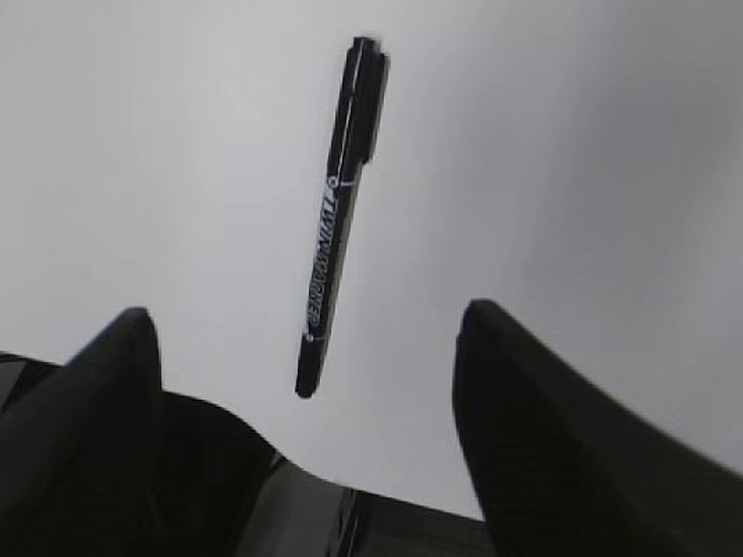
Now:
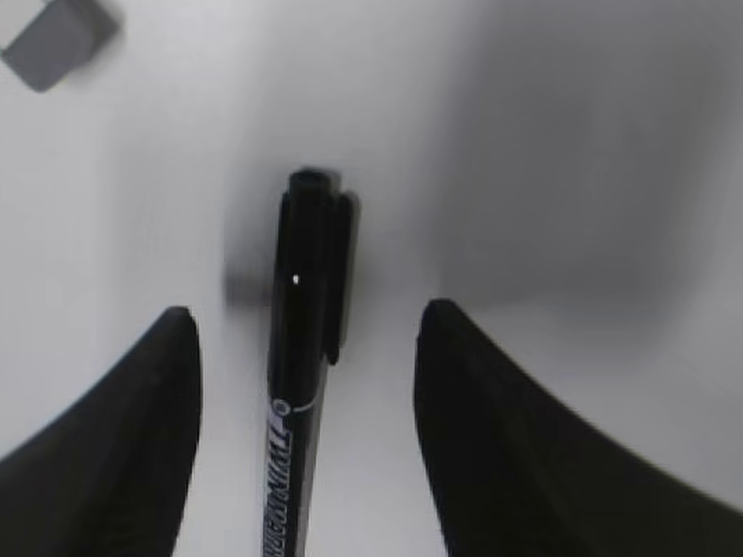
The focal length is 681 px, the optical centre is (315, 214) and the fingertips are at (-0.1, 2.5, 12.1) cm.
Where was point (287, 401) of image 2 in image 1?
[337, 177]
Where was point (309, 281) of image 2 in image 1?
[357, 99]
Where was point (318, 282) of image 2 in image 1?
[361, 105]
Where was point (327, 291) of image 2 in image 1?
[366, 110]
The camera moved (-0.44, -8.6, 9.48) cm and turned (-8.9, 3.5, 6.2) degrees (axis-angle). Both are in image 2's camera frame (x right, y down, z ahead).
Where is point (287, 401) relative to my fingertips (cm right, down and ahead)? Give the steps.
Match in image 1: (337, 177)
Lens distortion: small
Without the rotation = (337, 177) rotated by (8.9, -3.5, -6.2) degrees = (285, 69)
Disparity in y = 69 − 401 = -332 px
Pixels from centre = 69 − 214 = -145 px
Depth = (focal length × move down − pixels from centre × move ahead) / disparity = (681 × (-8.6) − (-145) × 9.48) / (-332) = (-5856.6 − (-1374.6)) / (-332) = -4482 / (-332) = 13.5 cm
Right of the camera = (x − centre x) × depth / focal length = (287 − 315) × 13.5 / 681 = -0.6 cm
Down from the camera = (y − centre y) × depth / focal length = (401 − 214) × 13.5 / 681 = 3.7 cm
Offset = (right, down, depth) − fingertips = (-0.6, 3.7, 13.5) − (-0.1, 2.5, 12.1) = (-0.5, 1.2, 1.4) cm
Between the fingers? maybe
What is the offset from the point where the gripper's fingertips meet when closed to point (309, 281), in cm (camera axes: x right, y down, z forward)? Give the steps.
Match in image 1: (357, 99)
Lens distortion: small
Without the rotation = (357, 99) rotated by (8.9, -3.5, -6.2) degrees = (297, -15)
Disparity in y = -15 − 281 = -296 px
Pixels from centre = -15 − 214 = -229 px
Depth = (focal length × move down − pixels from centre × move ahead) / disparity = (681 × (-8.6) − (-229) × 9.48) / (-296) = (-5856.6 − (-2170.92)) / (-296) = -3685.68 / (-296) = 12.5 cm
Right of the camera = (x − centre x) × depth / focal length = (309 − 315) × 12.5 / 681 = -0.1 cm
Down from the camera = (y − centre y) × depth / focal length = (281 − 214) × 12.5 / 681 = 1.2 cm
Offset = (right, down, depth) − fingertips = (-0.1, 1.2, 12.5) − (-0.1, 2.5, 12.1) = (0.0, -1.3, 0.4) cm
Between the fingers? maybe
